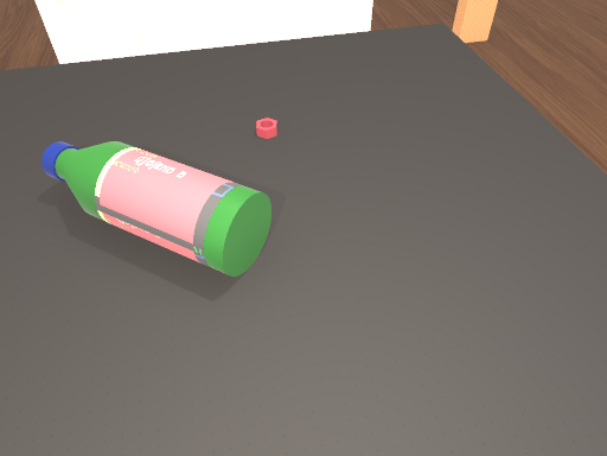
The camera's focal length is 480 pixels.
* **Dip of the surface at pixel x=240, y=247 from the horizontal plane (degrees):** 90 deg
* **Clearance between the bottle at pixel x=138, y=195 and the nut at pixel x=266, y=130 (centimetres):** 11.1 cm
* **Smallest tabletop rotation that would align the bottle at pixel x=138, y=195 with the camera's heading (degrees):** 62 deg
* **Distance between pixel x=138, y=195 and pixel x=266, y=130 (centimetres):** 16.7 cm
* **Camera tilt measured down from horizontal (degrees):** 45 deg
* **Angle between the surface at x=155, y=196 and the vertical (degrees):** 54 deg
